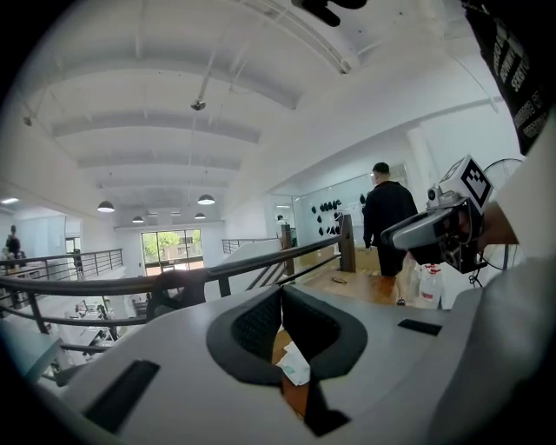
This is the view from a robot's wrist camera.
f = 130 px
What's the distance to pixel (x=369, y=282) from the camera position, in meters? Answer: 0.755 m
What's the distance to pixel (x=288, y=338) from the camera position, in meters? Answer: 0.437 m
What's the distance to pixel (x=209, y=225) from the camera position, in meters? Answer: 5.562 m
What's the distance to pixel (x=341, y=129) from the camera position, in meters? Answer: 1.520 m
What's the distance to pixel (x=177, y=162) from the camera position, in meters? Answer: 3.154 m
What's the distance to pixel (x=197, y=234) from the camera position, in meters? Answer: 5.482 m
